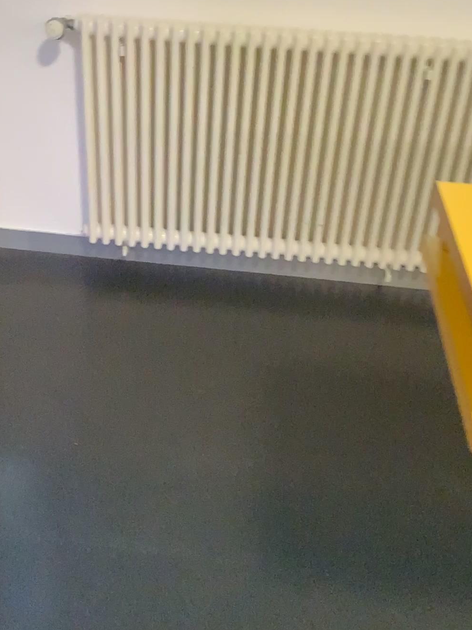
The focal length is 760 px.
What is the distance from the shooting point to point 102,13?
2.31 meters

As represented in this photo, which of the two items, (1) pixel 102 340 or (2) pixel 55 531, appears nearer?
(2) pixel 55 531

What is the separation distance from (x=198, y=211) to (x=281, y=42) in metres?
0.62

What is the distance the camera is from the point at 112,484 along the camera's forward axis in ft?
5.98

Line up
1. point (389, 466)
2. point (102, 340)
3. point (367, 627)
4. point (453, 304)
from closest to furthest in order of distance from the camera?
point (453, 304), point (367, 627), point (389, 466), point (102, 340)

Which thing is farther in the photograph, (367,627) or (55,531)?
(55,531)

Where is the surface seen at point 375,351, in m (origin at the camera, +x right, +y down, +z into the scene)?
(0.43, 0.11, 2.38)

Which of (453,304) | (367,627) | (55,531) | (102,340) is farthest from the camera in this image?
(102,340)

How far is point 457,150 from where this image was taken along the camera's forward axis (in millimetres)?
2376

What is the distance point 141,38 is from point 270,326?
977 millimetres

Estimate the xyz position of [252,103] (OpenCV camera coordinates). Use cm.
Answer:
(5, -66, 239)

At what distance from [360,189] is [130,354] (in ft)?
3.04

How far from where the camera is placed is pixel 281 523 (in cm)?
176

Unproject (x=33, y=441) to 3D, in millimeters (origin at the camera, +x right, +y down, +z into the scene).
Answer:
(-514, 321, 1927)

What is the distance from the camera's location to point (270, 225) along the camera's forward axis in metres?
2.59

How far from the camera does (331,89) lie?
234 centimetres

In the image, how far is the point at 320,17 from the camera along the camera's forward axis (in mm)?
2262

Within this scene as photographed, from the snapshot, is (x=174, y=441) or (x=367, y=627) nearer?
(x=367, y=627)

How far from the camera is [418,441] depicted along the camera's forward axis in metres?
2.04

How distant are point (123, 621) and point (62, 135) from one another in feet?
5.37

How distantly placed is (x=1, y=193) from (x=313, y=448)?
1.49 m

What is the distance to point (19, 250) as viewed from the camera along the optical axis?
2.76 meters

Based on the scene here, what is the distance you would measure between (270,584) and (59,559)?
0.45m
